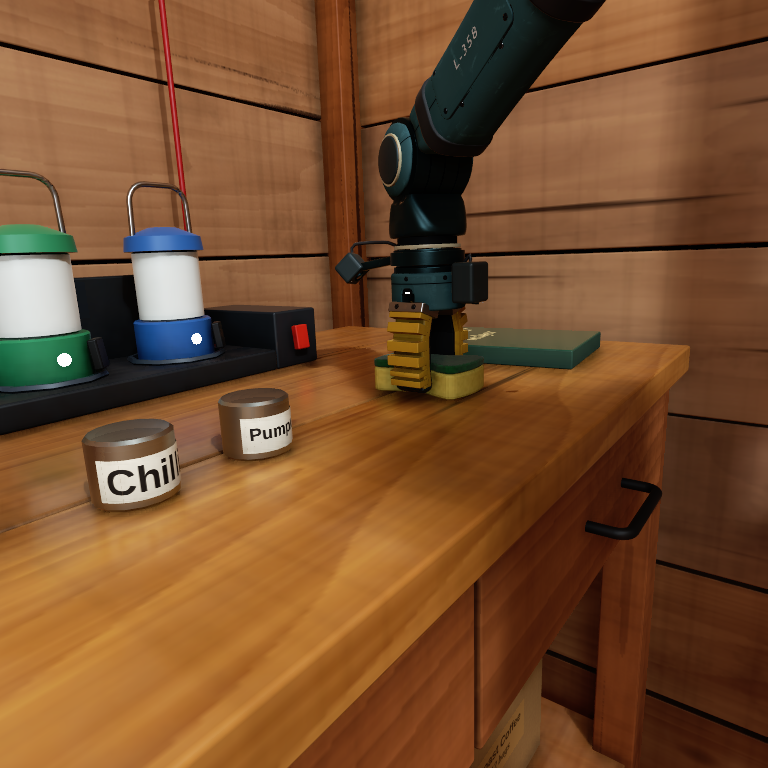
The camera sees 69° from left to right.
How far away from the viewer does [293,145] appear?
101.9 cm

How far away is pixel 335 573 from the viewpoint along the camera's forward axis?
23.5 centimetres

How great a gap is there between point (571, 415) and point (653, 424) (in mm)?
265

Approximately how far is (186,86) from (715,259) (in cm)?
80.7

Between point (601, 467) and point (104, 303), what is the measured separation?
562mm

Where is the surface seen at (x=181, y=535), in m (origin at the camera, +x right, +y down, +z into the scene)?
(-0.100, 0.075, 0.274)

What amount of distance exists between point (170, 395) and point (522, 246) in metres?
0.626

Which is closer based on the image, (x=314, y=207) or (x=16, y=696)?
(x=16, y=696)

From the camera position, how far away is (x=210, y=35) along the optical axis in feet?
2.822

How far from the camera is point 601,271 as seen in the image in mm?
861

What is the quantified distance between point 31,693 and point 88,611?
0.042 metres

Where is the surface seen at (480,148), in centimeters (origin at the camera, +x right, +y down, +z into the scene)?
(7.8, -19.0, 44.9)

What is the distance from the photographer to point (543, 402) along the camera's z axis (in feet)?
1.600

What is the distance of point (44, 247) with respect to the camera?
486 millimetres

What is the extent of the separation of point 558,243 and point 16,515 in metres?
0.817

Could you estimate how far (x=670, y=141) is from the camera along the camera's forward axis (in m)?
0.772

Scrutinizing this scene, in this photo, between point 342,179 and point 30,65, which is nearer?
point 30,65

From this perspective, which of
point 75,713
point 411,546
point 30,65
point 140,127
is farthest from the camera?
point 140,127

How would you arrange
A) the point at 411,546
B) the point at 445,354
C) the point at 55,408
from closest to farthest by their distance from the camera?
the point at 411,546 → the point at 55,408 → the point at 445,354

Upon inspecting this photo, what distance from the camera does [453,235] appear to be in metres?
0.500

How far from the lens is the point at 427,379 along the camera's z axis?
513 mm

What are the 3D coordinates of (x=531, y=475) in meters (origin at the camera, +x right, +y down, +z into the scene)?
(0.088, 0.055, 0.332)
